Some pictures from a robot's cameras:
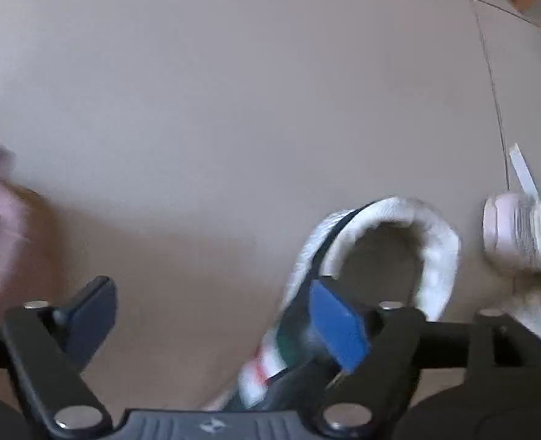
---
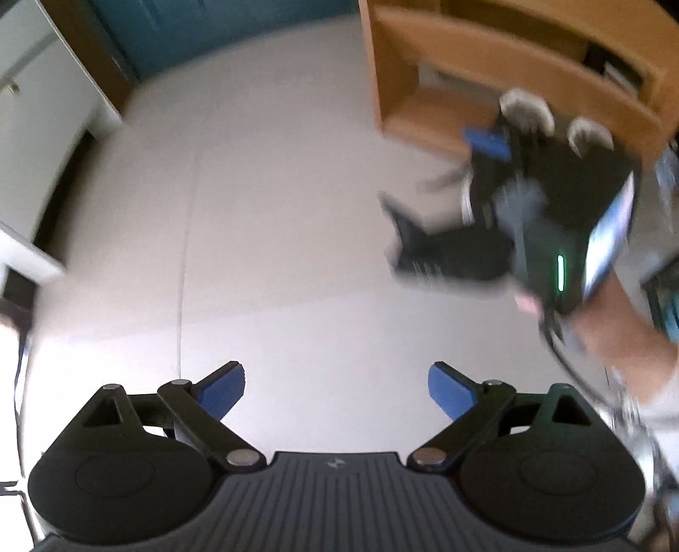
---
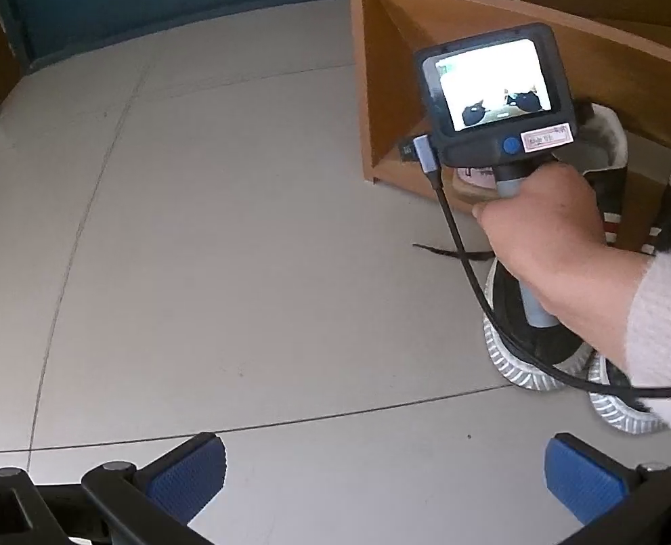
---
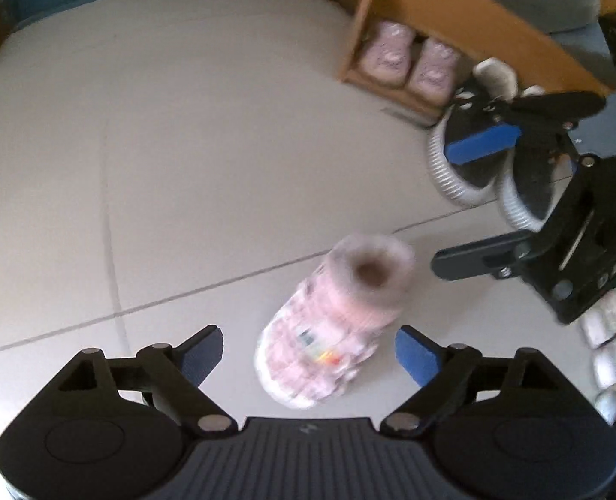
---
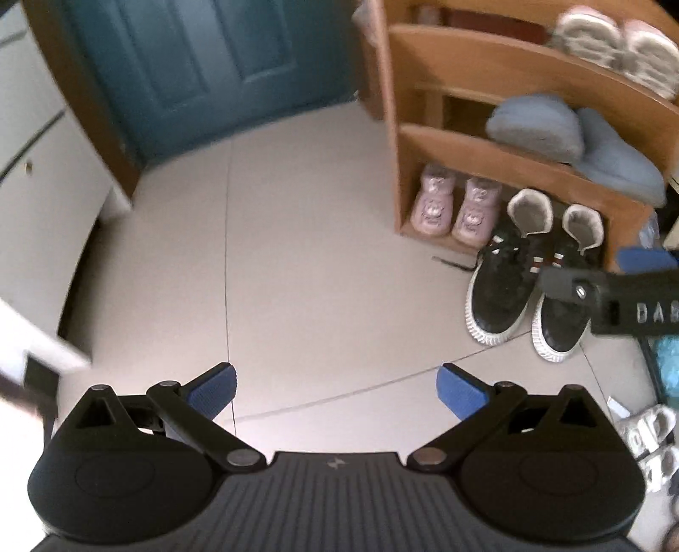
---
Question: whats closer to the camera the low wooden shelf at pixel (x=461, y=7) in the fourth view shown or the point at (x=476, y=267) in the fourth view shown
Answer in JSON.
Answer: {"result": "point at (x=476, y=267) in the fourth view shown"}

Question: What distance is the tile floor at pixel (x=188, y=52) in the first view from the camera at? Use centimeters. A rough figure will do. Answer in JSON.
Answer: {"result_cm": 31}

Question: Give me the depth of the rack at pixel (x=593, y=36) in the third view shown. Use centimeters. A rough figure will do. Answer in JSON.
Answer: {"result_cm": 31}

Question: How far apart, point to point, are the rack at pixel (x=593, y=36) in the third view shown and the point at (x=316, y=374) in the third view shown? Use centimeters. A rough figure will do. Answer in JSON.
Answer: {"result_cm": 33}

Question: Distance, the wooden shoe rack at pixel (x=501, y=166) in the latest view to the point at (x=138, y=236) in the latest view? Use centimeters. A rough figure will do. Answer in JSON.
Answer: {"result_cm": 90}

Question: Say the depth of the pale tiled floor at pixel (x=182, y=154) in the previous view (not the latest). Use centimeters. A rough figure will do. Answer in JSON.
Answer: {"result_cm": 33}

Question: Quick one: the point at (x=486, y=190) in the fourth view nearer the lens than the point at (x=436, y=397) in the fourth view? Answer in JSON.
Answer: {"result": false}

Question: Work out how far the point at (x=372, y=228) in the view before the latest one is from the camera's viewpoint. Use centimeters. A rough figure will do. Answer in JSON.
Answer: {"result_cm": 32}

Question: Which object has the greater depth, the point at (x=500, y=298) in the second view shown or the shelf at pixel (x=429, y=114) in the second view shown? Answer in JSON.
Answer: {"result": "shelf at pixel (x=429, y=114) in the second view shown"}

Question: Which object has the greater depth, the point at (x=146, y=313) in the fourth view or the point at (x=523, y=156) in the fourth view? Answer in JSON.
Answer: {"result": "point at (x=523, y=156) in the fourth view"}

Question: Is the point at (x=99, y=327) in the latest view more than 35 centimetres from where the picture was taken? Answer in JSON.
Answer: {"result": true}

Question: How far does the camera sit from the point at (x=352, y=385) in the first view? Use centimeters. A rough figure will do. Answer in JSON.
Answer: {"result_cm": 7}

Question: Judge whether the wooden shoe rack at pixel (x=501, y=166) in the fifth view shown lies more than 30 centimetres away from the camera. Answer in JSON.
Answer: {"result": true}

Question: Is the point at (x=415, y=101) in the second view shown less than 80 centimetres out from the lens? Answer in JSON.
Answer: {"result": true}

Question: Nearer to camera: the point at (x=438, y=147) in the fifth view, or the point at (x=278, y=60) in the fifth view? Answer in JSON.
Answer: {"result": "point at (x=438, y=147) in the fifth view"}

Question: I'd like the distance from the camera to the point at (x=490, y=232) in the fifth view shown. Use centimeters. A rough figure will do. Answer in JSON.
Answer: {"result_cm": 51}

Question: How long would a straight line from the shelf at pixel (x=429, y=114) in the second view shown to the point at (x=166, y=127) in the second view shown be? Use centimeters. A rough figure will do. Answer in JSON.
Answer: {"result_cm": 61}

